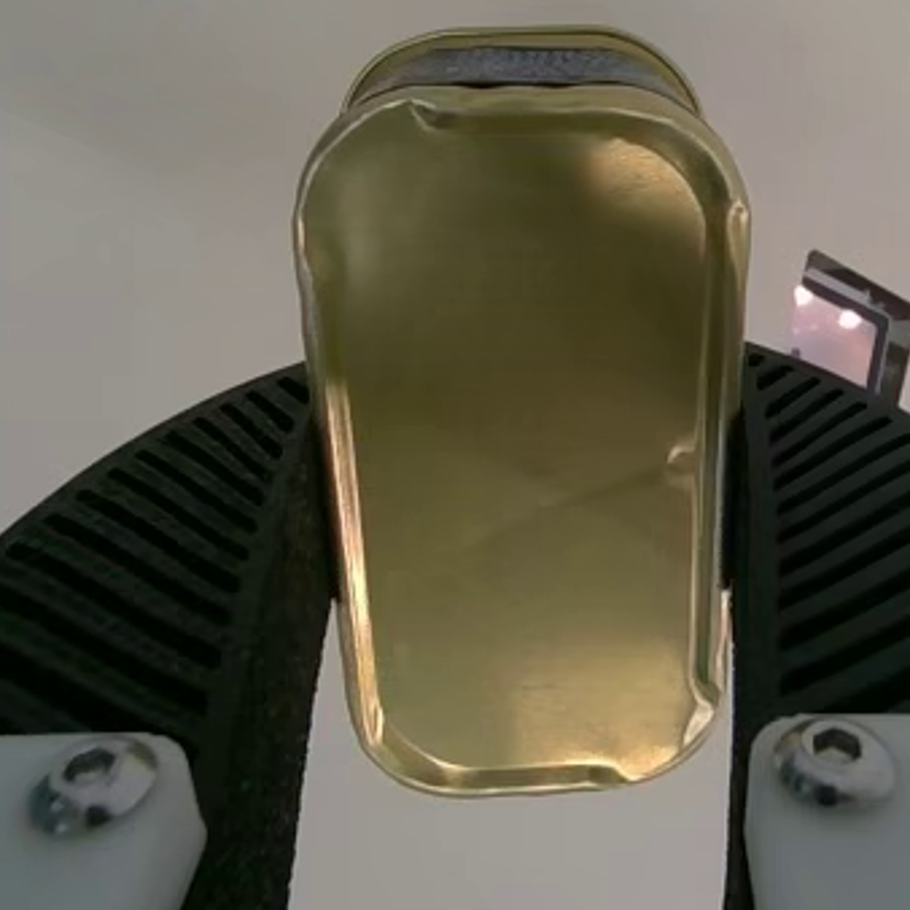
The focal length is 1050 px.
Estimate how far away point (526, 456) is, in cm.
11.6
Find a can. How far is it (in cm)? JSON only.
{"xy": [520, 222], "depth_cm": 10.7}
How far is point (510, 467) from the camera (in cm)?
11.6
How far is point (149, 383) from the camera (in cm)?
26.3
